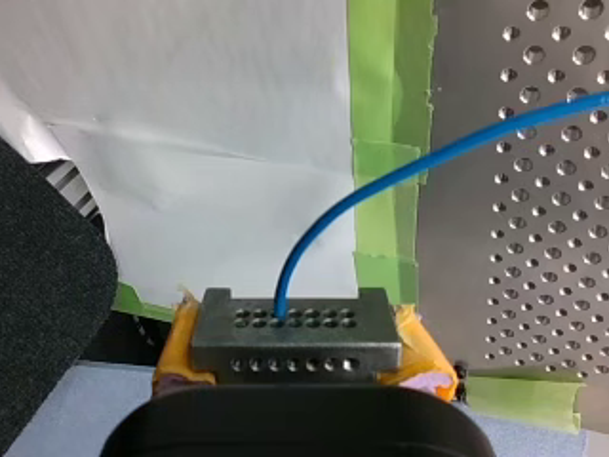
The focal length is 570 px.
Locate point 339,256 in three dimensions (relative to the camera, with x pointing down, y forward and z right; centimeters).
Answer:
(1.9, 39.9, 2.5)

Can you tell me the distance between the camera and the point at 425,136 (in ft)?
1.014

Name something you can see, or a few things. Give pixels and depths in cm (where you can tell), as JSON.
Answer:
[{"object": "blue cable", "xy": [286, 280]}, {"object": "green tape", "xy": [377, 115], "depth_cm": 31.1}, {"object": "white paper", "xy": [212, 143], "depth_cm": 38.6}]

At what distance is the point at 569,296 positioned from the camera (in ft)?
1.145

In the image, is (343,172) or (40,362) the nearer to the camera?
(343,172)

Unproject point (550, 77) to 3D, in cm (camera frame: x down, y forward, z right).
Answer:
(-6.8, 26.7, 11.2)

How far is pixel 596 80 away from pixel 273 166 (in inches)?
7.39

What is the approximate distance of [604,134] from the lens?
0.899ft

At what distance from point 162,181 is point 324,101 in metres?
0.175

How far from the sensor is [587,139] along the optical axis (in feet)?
0.915

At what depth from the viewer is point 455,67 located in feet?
0.910

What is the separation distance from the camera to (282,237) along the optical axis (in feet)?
1.356

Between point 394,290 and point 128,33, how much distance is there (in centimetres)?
24.3

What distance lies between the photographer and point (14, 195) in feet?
1.552

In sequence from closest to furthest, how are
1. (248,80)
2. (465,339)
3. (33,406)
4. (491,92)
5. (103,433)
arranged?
(491,92), (248,80), (465,339), (33,406), (103,433)

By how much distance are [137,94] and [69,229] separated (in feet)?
0.580

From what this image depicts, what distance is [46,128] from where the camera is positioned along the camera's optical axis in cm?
46.7

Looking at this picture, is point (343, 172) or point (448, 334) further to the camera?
point (448, 334)
